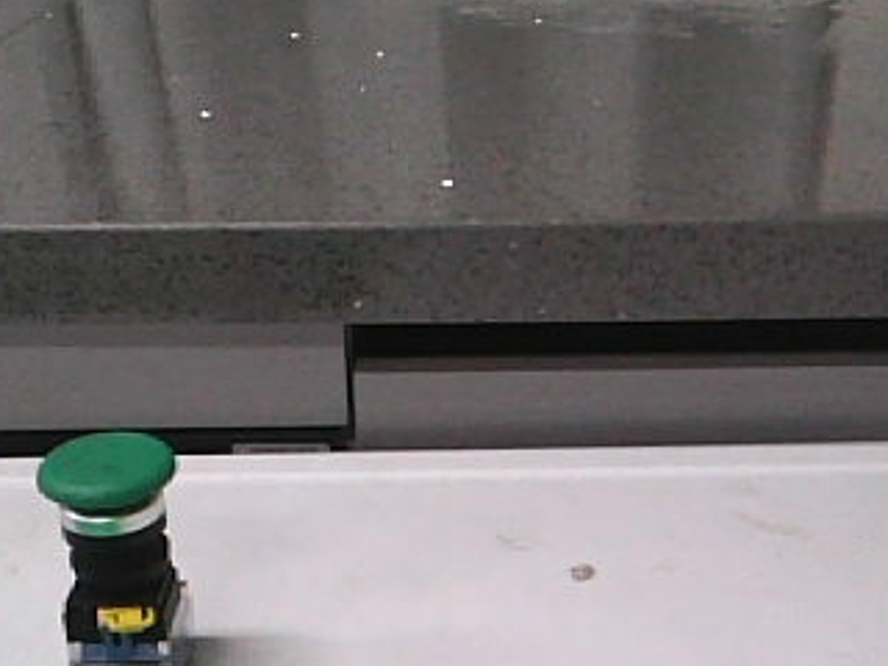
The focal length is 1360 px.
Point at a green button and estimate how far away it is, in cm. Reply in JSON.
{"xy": [115, 470], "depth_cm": 38.6}
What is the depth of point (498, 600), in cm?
46.3
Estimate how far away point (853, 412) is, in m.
0.563
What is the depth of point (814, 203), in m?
0.520
